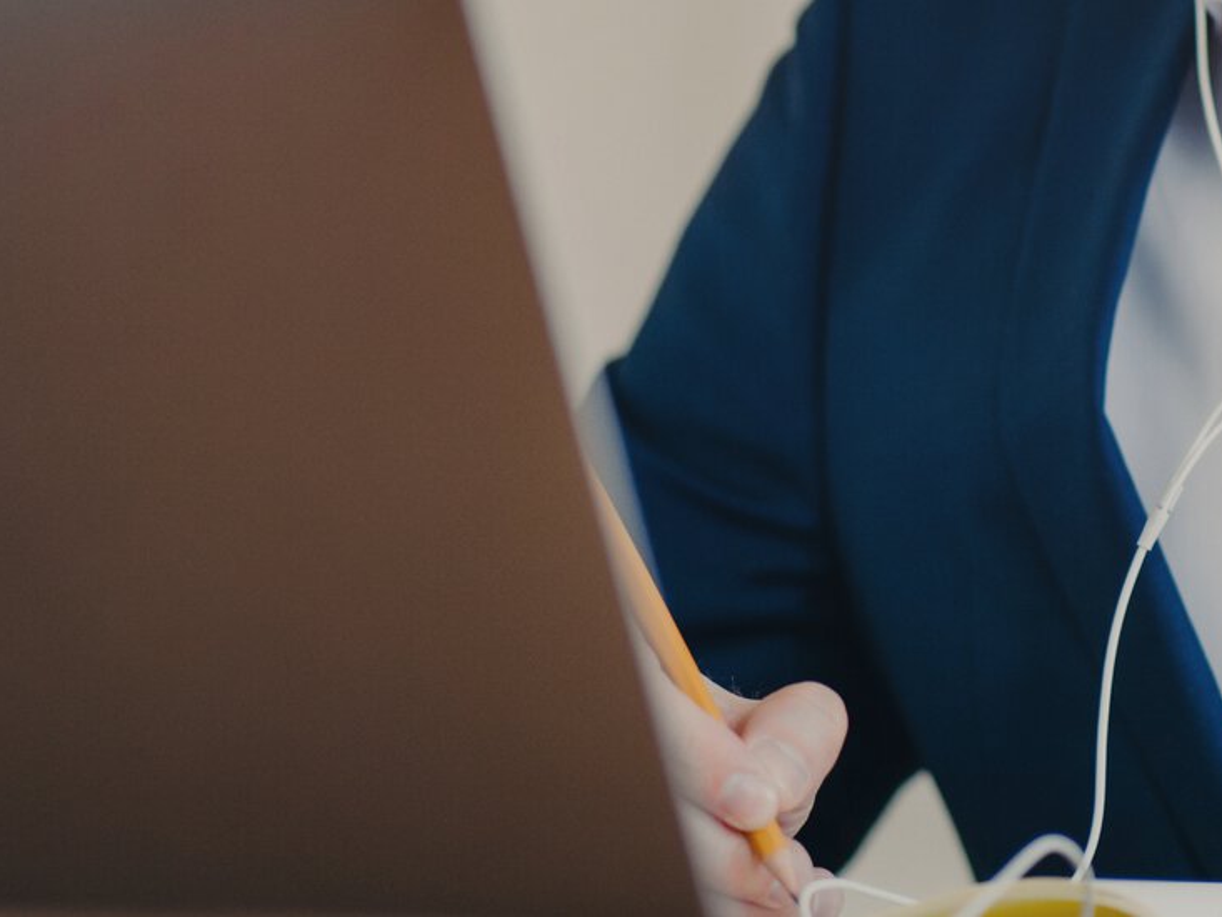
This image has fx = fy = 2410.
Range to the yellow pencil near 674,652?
0.648 meters
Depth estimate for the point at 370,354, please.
0.469 meters
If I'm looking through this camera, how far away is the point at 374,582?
0.487 meters
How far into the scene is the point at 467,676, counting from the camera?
0.488 meters
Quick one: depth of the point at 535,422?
0.462 meters
